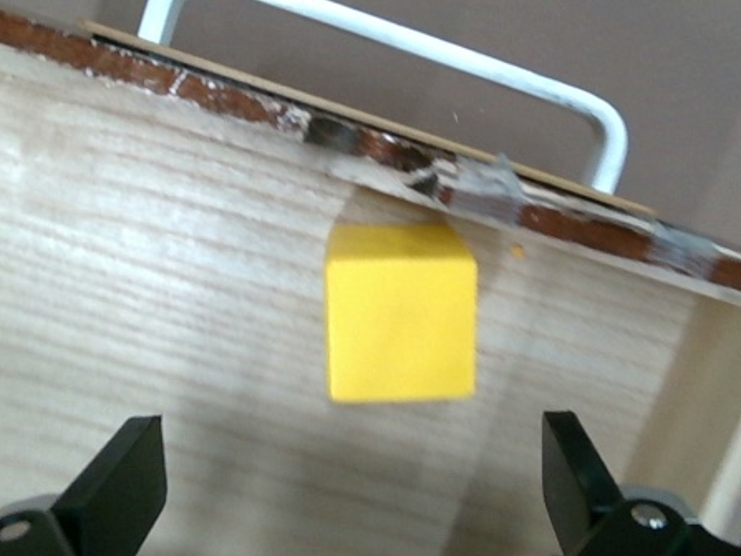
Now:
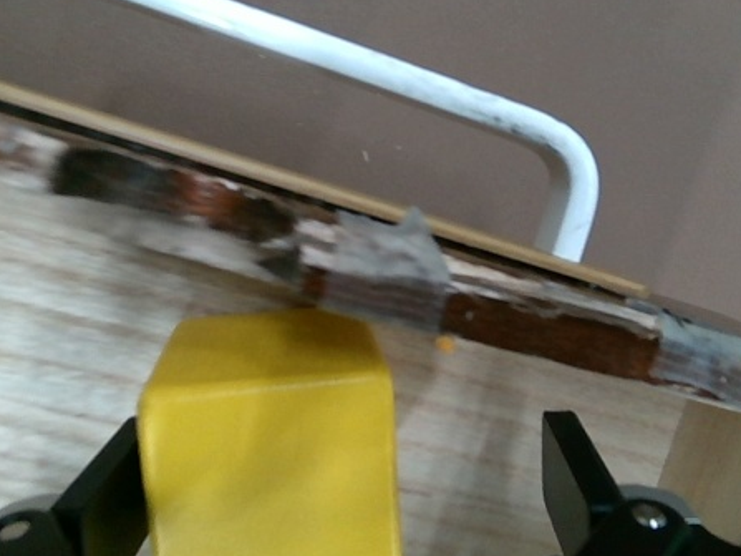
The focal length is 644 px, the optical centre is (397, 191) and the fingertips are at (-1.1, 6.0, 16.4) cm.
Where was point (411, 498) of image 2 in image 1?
[489, 359]
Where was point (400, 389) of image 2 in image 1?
[481, 276]
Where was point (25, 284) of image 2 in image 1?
[241, 202]
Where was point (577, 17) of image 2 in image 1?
[629, 4]
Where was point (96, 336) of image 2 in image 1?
[284, 237]
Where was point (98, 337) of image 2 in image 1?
[285, 238]
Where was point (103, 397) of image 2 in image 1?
[287, 278]
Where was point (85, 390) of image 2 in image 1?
[276, 273]
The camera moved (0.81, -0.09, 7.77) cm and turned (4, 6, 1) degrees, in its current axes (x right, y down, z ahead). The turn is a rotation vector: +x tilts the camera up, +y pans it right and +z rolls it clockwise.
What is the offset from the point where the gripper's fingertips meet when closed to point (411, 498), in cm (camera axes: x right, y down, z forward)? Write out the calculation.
In image 1: (489, 359)
Lens distortion: small
Corrected for the turn = (489, 359) rotated by (-4, -6, -1) degrees = (425, 405)
Parallax in y = 405 - 498 = -93 px
Pixels from centre = 405 - 191 = 214 px
Depth = (focal length · move down - pixels from centre · move ahead) / parallax = (644 · (-0.09) - 214 · 7.77) / (-93) = (-57.96 - 1662.78) / (-93) = -1720.74 / (-93) = 18.5 cm
Right of the camera = (x - centre x) · depth / focal length = (411 - 397) · 18.5 / 644 = 0.4 cm
Down from the camera = (y - centre y) · depth / focal length = (498 - 191) · 18.5 / 644 = 8.8 cm
From the fingertips = (right, down, depth) - fingertips = (0.4, 8.8, 18.5) - (-1.1, 6.0, 16.4) = (1.5, 2.8, 2.1) cm
Would the fingertips close on that exact spot? no
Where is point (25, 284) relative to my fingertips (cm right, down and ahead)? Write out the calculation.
In image 1: (241, 202)
Lens distortion: small
Corrected for the turn = (241, 202) rotated by (-4, -6, -1) degrees = (167, 252)
Parallax in x = 167 - 25 = 142 px
Pixels from centre = 167 - 397 = -230 px
Depth = (focal length · move right - pixels from centre · move ahead) / parallax = (644 · 0.81 - (-230) · 7.77) / 142 = (521.64 - (-1787.1)) / 142 = 2308.74 / 142 = 16.3 cm
Right of the camera = (x - centre x) · depth / focal length = (25 - 397) · 16.3 / 644 = -9.4 cm
Down from the camera = (y - centre y) · depth / focal length = (284 - 191) · 16.3 / 644 = 2.4 cm
From the fingertips = (right, down, depth) - fingertips = (-9.4, 2.4, 16.3) - (-1.1, 6.0, 16.4) = (-8.3, -3.6, -0.1) cm
Would the fingertips close on that exact spot? no
